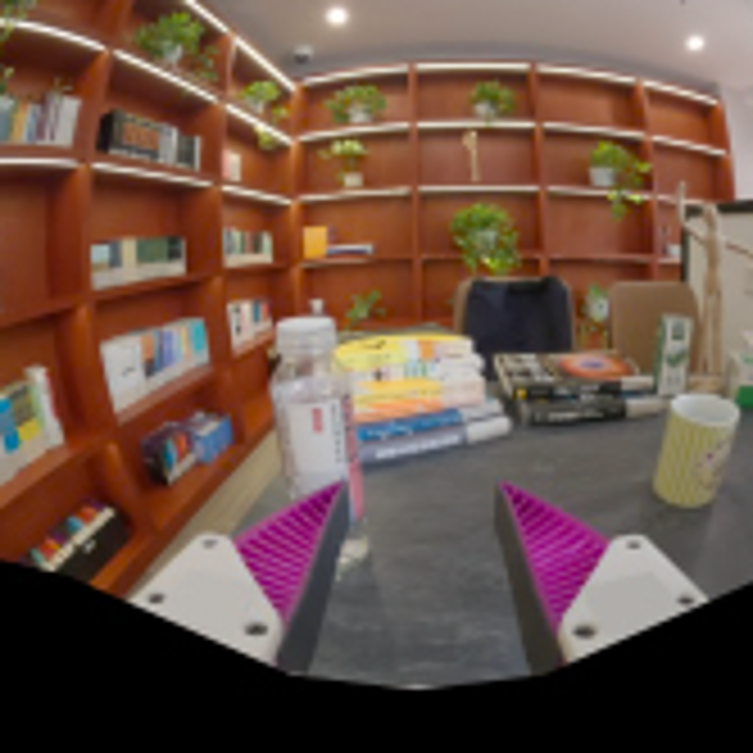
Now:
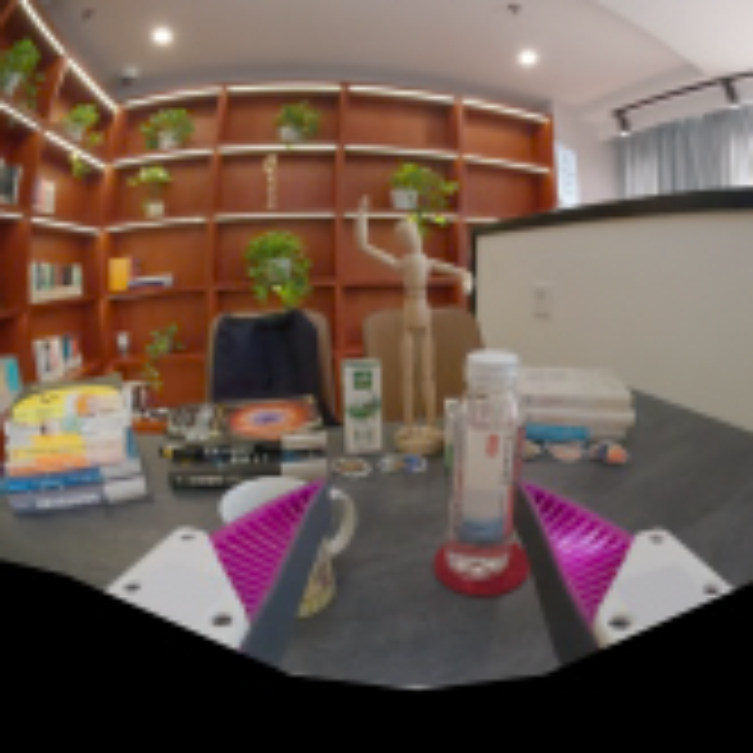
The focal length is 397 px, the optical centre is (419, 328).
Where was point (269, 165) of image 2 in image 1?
[470, 140]
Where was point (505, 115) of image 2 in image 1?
[680, 97]
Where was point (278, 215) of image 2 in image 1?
[483, 188]
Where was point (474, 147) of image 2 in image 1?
[659, 129]
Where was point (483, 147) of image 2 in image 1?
[666, 128]
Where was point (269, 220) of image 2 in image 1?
[474, 192]
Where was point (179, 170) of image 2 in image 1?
[374, 143]
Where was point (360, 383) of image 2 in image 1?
[676, 335]
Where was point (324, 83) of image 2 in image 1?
[513, 63]
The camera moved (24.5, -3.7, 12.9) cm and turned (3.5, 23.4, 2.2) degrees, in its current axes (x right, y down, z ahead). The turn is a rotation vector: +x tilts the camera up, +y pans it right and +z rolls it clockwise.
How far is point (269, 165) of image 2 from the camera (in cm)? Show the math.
Match in image 1: (470, 140)
Lens distortion: too large to triangulate
Estimated depth ≈ 217.8 cm
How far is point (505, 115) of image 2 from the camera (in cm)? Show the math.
Match in image 1: (680, 97)
Lens distortion: too large to triangulate
Estimated depth ≈ 266.1 cm
